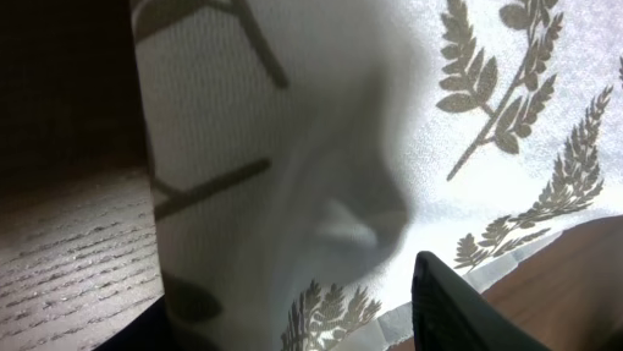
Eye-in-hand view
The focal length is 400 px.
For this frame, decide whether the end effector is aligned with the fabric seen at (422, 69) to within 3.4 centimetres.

No.

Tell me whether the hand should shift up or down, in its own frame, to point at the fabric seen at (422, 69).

Up.

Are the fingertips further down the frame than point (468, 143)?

Yes.

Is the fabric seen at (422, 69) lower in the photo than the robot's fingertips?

No.

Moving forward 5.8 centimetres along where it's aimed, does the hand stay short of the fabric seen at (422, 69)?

No.

